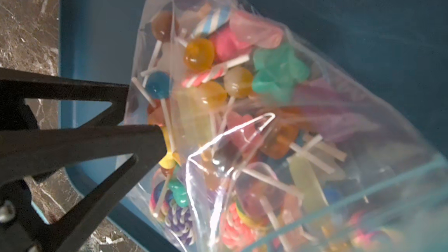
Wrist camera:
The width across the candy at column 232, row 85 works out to 1.2 centimetres.
